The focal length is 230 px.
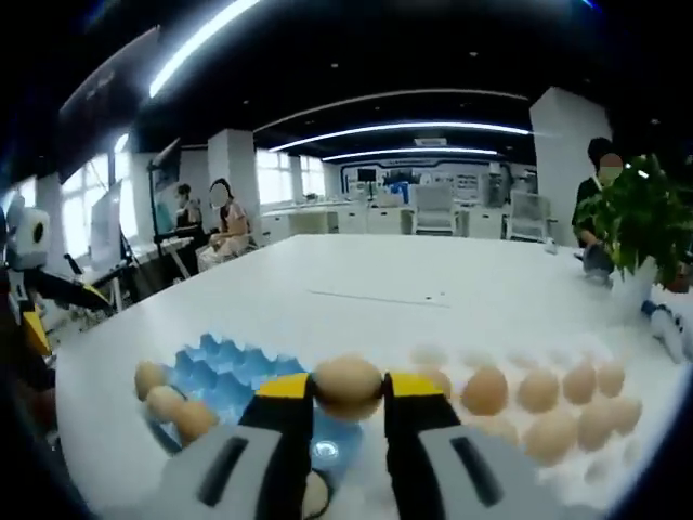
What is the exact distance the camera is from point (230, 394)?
173 mm

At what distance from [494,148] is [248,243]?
21.146 ft

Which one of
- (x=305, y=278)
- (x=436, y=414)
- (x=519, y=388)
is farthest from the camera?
(x=305, y=278)

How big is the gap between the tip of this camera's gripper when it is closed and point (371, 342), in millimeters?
163

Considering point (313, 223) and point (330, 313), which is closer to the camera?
point (330, 313)

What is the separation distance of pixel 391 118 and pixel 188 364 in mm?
5049

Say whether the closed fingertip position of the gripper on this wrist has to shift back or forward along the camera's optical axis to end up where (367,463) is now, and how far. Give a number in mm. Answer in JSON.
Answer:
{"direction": "back", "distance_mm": 22}

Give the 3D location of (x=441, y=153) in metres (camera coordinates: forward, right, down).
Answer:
(5.508, 2.612, -3.278)

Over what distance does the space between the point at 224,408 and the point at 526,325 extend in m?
0.40

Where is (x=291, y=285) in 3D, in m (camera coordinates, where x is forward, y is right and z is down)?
(0.495, -0.128, 0.038)

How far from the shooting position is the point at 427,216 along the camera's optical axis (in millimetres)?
2281

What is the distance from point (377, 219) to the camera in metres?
2.54

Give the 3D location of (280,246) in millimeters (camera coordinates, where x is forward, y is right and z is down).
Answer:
(917, -286, -91)

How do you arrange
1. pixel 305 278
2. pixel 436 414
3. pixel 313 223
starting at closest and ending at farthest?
1. pixel 436 414
2. pixel 305 278
3. pixel 313 223

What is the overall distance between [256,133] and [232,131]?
0.83 meters

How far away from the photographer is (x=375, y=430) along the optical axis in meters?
0.13

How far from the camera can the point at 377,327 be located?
1.039ft

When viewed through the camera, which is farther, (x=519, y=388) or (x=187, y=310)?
(x=187, y=310)

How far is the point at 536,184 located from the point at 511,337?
6.30 m

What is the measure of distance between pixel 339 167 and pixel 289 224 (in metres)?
3.86

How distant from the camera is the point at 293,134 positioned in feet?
15.27

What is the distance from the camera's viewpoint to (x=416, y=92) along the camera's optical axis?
2.74 metres

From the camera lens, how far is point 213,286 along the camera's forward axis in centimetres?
52.0

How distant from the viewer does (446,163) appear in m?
5.57

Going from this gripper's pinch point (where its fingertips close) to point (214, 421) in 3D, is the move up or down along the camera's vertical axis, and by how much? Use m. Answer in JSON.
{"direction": "down", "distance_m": 0.058}

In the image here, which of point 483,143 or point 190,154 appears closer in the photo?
point 190,154

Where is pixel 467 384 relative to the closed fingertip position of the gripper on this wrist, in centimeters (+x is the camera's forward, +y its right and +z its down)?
(2.0, 8.3, 3.8)
